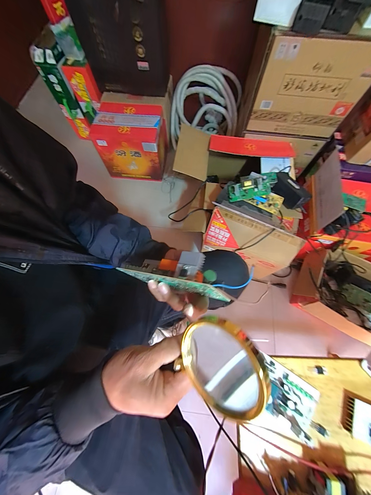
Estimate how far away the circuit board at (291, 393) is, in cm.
27.9
